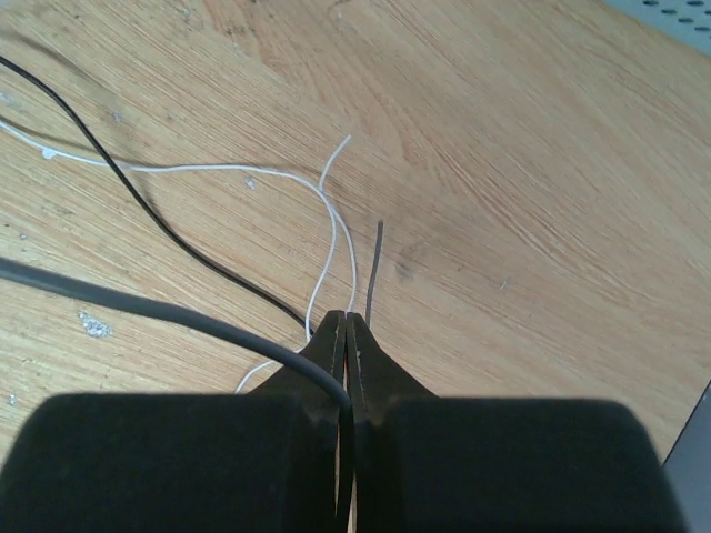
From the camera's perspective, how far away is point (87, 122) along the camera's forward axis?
0.665 feet

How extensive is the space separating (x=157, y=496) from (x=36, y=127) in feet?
0.753

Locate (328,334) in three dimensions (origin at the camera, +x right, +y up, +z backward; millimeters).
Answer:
(-8, -18, -117)

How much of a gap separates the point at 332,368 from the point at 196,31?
19.2 cm

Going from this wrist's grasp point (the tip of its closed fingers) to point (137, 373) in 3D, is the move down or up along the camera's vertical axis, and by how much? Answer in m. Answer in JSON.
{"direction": "down", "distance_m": 0.038}

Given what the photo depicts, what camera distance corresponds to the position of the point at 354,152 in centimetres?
24.3

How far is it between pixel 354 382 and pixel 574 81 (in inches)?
10.79

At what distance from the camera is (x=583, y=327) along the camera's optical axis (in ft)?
1.036

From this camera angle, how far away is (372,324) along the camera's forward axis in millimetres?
266

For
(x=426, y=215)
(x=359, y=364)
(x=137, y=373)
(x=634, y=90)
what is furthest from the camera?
(x=634, y=90)

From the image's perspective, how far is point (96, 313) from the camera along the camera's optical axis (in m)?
0.220

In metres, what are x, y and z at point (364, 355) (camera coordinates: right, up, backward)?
(0.002, -0.020, -0.101)

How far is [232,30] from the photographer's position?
0.700 ft

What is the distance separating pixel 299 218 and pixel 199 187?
0.054m

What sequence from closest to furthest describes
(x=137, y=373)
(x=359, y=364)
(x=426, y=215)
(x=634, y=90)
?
1. (x=359, y=364)
2. (x=137, y=373)
3. (x=426, y=215)
4. (x=634, y=90)

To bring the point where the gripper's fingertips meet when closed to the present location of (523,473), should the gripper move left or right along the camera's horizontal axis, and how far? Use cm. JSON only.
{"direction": "right", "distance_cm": 1.7}

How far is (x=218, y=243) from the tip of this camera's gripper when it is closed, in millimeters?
111

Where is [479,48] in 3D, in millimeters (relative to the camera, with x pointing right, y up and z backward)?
(71, 129, -253)

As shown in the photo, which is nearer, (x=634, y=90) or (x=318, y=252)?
(x=318, y=252)

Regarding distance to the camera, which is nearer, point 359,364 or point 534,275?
point 359,364

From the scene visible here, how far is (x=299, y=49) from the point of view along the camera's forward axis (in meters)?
0.224

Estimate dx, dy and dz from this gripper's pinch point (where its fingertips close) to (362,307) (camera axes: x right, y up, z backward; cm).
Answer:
(0.8, -0.5, -11.3)

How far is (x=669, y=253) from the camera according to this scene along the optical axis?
32.7cm

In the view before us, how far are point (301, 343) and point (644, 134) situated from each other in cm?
27.3

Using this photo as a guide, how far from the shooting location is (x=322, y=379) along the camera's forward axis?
3.16 inches

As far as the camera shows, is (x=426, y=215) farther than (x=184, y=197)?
Yes

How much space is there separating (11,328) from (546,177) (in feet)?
1.025
